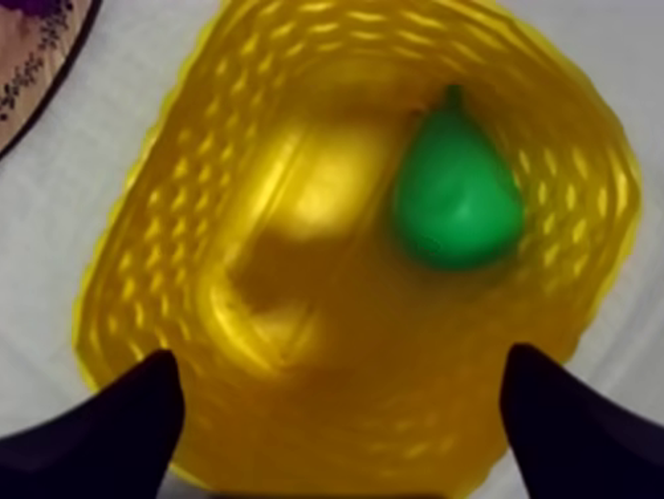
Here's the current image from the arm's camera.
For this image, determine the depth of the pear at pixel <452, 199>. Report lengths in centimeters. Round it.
23 centimeters
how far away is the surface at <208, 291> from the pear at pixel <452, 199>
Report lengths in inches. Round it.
5 inches
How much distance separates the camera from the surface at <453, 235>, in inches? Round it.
9 inches
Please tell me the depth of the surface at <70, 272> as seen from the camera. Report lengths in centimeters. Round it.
28 centimeters
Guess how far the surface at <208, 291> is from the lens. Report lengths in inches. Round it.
10 inches
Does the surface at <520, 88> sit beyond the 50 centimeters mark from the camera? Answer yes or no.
No
